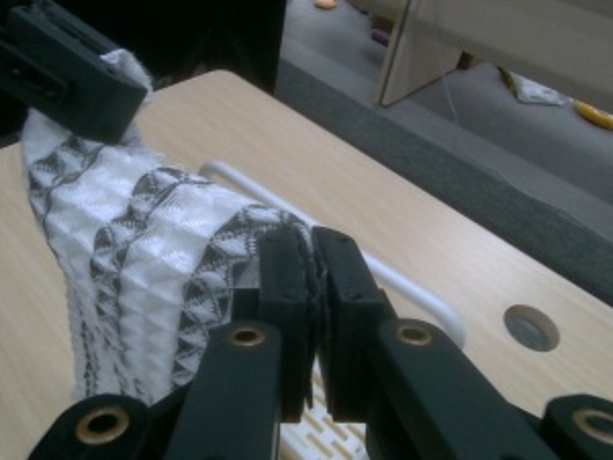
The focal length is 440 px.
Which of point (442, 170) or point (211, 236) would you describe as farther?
point (442, 170)

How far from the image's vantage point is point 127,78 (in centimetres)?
12.8

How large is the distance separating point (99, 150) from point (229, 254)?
0.07m

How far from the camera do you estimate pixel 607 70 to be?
138.4 cm

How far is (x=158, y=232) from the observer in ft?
0.34

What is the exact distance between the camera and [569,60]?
4.688ft

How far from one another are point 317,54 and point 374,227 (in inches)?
73.73

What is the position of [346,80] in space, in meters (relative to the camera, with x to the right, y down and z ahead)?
(0.171, -0.662, 2.002)

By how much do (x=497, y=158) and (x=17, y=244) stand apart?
168.5 cm

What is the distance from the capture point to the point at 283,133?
58.6cm

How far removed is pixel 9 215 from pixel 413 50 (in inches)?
65.74

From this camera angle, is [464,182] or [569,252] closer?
[569,252]

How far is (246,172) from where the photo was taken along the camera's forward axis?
524mm

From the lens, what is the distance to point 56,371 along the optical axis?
1.082ft

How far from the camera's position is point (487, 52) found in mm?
1562

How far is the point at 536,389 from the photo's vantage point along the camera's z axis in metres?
0.39

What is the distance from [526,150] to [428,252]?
154.2 cm

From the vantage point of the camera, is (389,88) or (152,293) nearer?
(152,293)

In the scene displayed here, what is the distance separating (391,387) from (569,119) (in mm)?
2294

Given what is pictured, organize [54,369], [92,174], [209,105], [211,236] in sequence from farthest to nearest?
[209,105], [54,369], [92,174], [211,236]

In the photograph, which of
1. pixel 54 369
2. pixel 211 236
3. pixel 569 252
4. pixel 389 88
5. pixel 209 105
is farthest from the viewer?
pixel 389 88

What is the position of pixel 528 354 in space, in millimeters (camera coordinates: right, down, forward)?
(193, 109, 408)

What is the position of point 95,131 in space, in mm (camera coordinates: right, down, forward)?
(-64, -30, 128)
